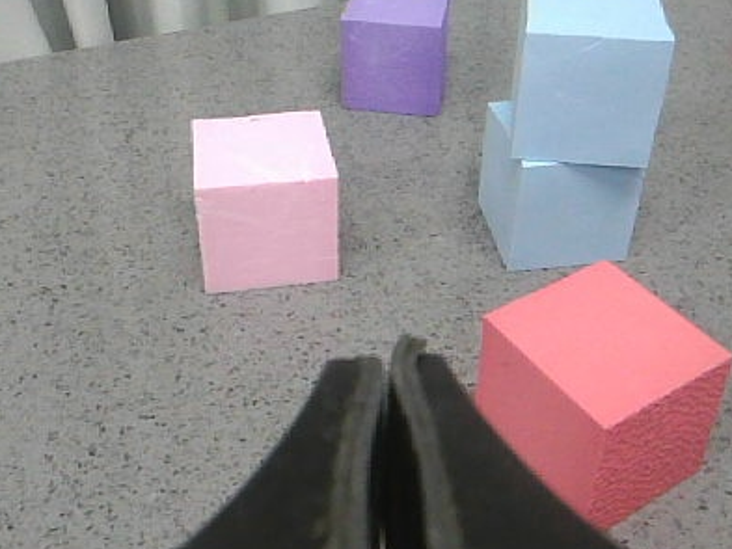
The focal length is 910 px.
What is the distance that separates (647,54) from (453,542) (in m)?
0.326

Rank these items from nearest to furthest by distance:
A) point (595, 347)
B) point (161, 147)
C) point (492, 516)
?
point (492, 516) < point (595, 347) < point (161, 147)

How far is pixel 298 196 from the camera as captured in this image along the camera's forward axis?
0.398 meters

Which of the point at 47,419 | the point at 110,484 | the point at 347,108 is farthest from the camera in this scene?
the point at 347,108

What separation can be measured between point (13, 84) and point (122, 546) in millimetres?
361

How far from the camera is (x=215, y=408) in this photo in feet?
1.224

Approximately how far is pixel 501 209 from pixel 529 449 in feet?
0.467

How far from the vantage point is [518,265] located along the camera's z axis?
436 mm

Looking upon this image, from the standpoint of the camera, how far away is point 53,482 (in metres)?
0.346

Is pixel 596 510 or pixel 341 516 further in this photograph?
pixel 596 510

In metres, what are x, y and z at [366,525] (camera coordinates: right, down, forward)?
(0.000, 0.023, 0.085)

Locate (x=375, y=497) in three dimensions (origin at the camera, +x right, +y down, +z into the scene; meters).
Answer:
(0.001, 0.025, 0.104)

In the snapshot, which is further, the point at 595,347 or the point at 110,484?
the point at 110,484

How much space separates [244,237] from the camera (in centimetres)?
40.7

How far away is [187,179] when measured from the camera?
0.498 meters

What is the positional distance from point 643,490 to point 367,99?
0.305 meters

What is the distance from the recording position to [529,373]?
31.2cm

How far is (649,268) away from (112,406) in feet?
0.831

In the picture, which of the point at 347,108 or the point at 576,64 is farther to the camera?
the point at 347,108

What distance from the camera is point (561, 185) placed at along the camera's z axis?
1.343ft

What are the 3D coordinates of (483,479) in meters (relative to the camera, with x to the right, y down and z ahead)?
(0.011, 0.019, 0.088)

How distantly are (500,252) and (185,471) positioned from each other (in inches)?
7.26

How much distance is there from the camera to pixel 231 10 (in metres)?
0.689
